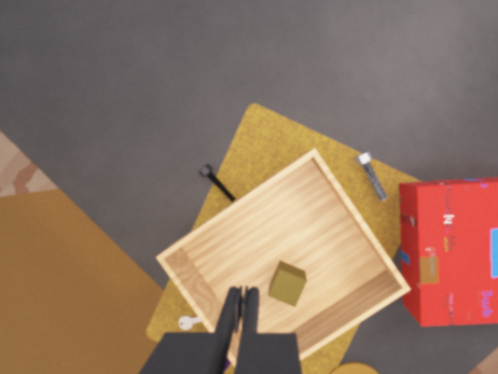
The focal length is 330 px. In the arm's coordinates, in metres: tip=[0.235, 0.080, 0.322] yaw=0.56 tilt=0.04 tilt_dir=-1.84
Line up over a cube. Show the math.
Cube: pixel (287, 284)
Spot straight below the gripper: (270, 199)
Error right in the picture ≈ 0.024 m
Error up in the picture ≈ -0.103 m
Picture right, in the arm's axes = (cos(yaw), sin(yaw)) = (cos(0.56), sin(0.56)) = (0.847, 0.531)
Picture up, in the arm's axes = (-sin(yaw), cos(yaw)) = (-0.531, 0.847)
Move = error right * picture right + error up * picture up = 0.024 * (0.847, 0.531) + (-0.103) * (-0.531, 0.847) = (0.075, -0.074) m
New position = tip + move = (0.235, 0.080) + (0.075, -0.074) = (0.310, 0.006) m
Length of the move = sqrt(0.075^2 + (-0.074)^2) = 0.105 m
Lined up before the move (within 0.02 m)? 0.105 >= 0.02, so no
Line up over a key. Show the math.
Key: pixel (188, 321)
Spot straight below the gripper: (270, 199)
Error right in the picture ≈ -0.112 m
Error up in the picture ≈ -0.174 m
Picture right, in the arm's axes = (cos(yaw), sin(yaw)) = (cos(0.56), sin(0.56)) = (0.847, 0.531)
Picture up, in the arm's axes = (-sin(yaw), cos(yaw)) = (-0.531, 0.847)
Move = error right * picture right + error up * picture up = -0.112 * (0.847, 0.531) + (-0.174) * (-0.531, 0.847) = (-0.002, -0.207) m
New position = tip + move = (0.235, 0.080) + (-0.002, -0.207) = (0.233, -0.127) m
Length of the move = sqrt((-0.002)^2 + (-0.207)^2) = 0.207 m
Lined up before the move (within 0.02 m)? 0.207 >= 0.02, so no
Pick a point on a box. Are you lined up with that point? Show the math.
Box: pixel (475, 250)
Spot straight below the gripper: (270, 199)
Error right in the picture ≈ 0.243 m
Error up in the picture ≈ -0.050 m
Picture right, in the arm's axes = (cos(yaw), sin(yaw)) = (cos(0.56), sin(0.56)) = (0.847, 0.531)
Picture up, in the arm's axes = (-sin(yaw), cos(yaw)) = (-0.531, 0.847)
Move = error right * picture right + error up * picture up = 0.243 * (0.847, 0.531) + (-0.050) * (-0.531, 0.847) = (0.232, 0.087) m
New position = tip + move = (0.235, 0.080) + (0.232, 0.087) = (0.467, 0.167) m
Length of the move = sqrt(0.232^2 + 0.087^2) = 0.248 m
Lined up (within 0.02 m)? 0.248 >= 0.02, so no
